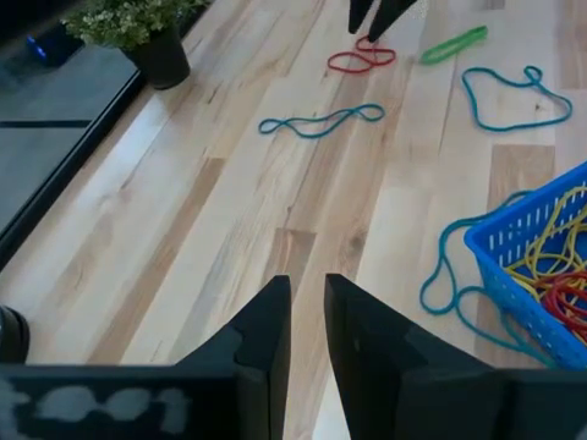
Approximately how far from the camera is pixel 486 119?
38.0 cm

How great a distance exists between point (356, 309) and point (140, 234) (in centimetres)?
37.4

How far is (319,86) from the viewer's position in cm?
48.4

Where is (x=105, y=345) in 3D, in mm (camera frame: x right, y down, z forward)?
(-165, 110, 338)

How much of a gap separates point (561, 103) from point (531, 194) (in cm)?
17.4

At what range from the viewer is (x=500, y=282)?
236 mm

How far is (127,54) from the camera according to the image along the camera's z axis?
538mm

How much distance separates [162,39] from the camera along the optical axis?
52.2cm

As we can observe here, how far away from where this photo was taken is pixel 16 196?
215.4 cm

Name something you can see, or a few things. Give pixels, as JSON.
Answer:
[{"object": "teal band", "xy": [445, 275]}]

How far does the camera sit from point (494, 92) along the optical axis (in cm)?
39.8

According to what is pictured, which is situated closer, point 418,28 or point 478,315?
point 478,315

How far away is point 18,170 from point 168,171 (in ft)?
7.964

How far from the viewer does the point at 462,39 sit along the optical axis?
1.516 ft

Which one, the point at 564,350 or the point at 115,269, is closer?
the point at 564,350

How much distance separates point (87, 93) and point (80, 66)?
0.512 meters

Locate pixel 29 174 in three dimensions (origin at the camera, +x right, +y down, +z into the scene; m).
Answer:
(-1.566, -0.273, 2.264)

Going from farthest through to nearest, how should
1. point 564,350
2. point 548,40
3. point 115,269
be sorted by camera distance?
1. point 548,40
2. point 115,269
3. point 564,350
